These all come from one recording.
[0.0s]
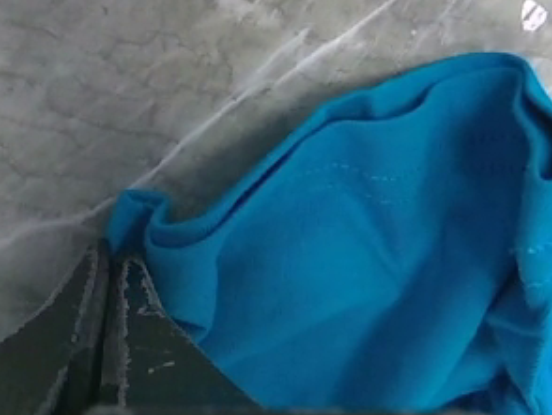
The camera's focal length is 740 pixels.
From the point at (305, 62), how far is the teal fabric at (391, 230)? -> Around 4.4 cm.
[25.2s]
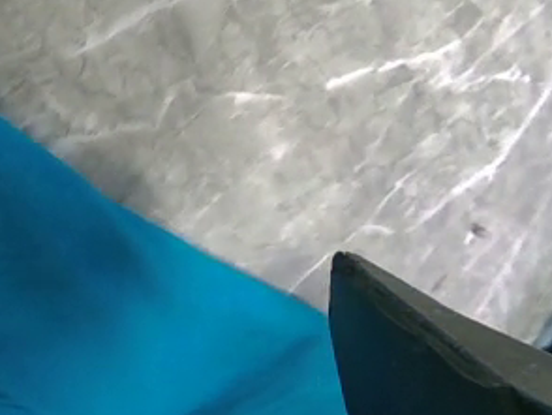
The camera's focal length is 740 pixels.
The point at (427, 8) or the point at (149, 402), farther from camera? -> The point at (427, 8) is the more distant one.
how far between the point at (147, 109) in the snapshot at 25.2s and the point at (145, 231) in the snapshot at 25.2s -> approx 3.5 cm
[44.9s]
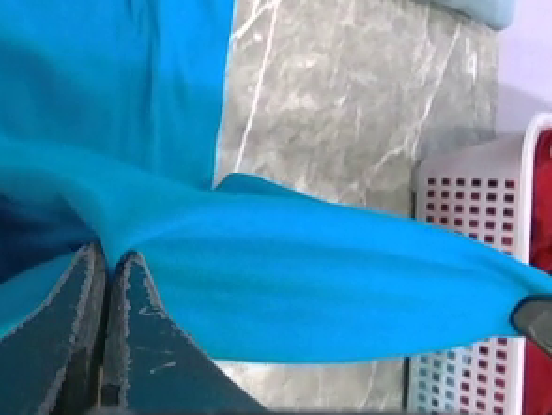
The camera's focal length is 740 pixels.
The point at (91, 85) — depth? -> Depth: 35.0 cm.
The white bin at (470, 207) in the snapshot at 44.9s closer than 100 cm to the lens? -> yes
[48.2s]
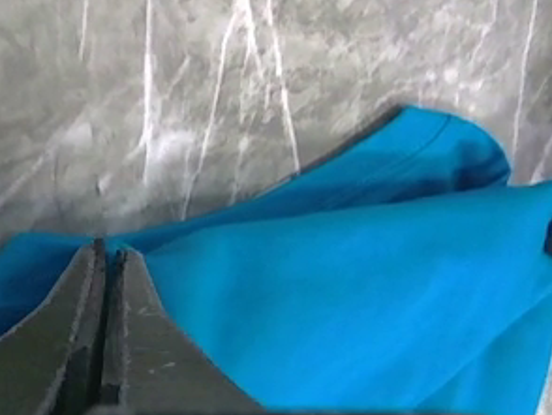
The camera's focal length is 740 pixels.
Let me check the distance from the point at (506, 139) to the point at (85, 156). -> Around 20.8 cm, point to point.
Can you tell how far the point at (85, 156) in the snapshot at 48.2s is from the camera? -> It's 16.9 cm away.
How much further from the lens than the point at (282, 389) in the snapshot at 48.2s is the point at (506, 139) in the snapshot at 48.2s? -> Estimated 14.3 cm.
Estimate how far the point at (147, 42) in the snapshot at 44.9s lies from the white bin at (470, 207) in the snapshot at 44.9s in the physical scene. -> I get 31.6 cm.
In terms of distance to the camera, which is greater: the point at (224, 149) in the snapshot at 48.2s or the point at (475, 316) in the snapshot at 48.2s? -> My answer is the point at (475, 316) in the snapshot at 48.2s.
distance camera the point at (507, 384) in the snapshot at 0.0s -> Its depth is about 19.3 cm.
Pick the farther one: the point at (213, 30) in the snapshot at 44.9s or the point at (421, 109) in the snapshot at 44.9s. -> The point at (421, 109) in the snapshot at 44.9s lies farther out.
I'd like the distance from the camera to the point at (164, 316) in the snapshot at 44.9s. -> Looks like 10.5 cm.
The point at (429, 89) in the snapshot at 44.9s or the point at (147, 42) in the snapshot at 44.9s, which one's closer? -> The point at (147, 42) in the snapshot at 44.9s is in front.
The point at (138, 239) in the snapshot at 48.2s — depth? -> Looks like 18.2 cm.
